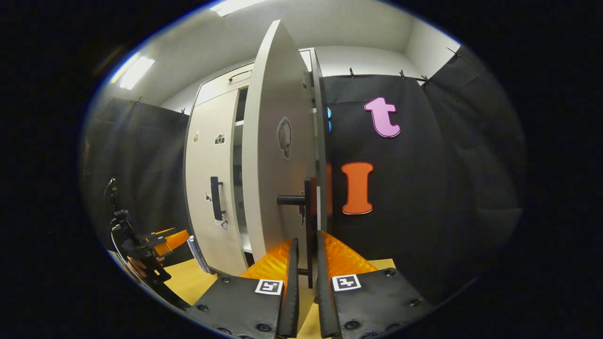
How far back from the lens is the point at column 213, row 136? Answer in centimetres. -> I'd say 40.4 cm.
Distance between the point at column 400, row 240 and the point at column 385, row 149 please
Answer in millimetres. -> 542 mm or so.
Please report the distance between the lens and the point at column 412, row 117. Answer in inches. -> Its depth is about 22.6 in.
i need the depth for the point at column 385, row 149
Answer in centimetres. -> The depth is 63.2 cm.
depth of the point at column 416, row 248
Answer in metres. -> The depth is 0.545 m.
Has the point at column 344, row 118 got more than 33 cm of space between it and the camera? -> yes
